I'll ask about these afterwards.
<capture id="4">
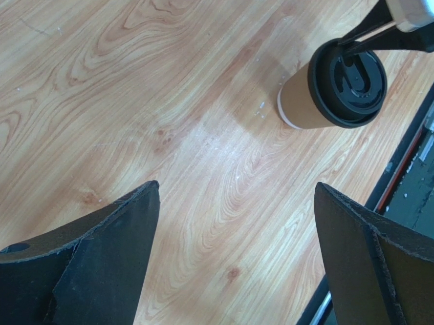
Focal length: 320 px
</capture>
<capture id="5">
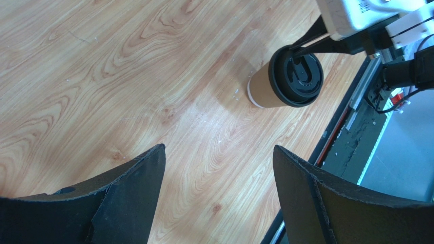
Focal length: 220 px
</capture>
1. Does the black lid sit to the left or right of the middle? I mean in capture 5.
Right.
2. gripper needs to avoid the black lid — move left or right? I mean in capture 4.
Left.
